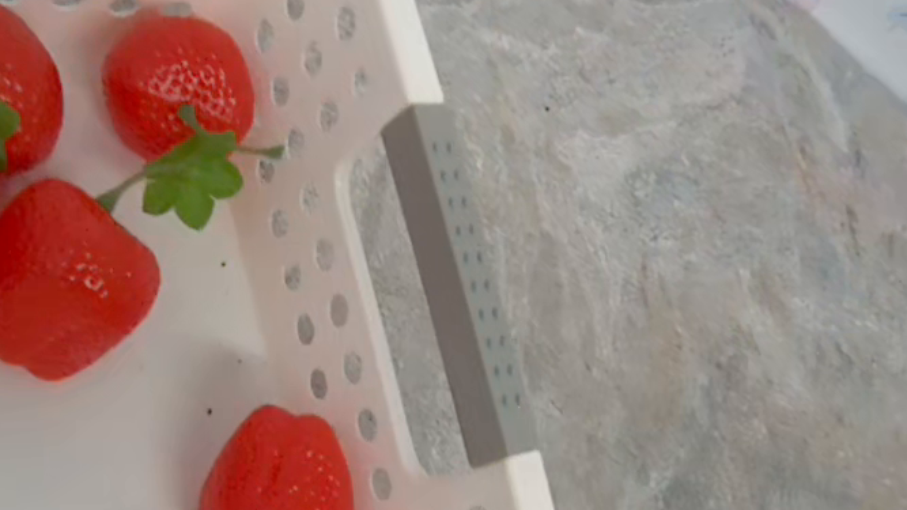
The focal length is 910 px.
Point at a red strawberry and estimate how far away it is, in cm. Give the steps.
Position in the image: (177, 63)
Opposite edges: (107, 97), (246, 65)
Apparent size = √((246 − 107)² + (97 − 65)²) = 143 px
Real size ≈ 3.7 cm
Distance from the camera = focal length × real size / apparent size = 910 × 3.7 / 143 = 23.5 cm
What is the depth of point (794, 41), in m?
0.51
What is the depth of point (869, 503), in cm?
43.6
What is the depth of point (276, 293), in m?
0.26
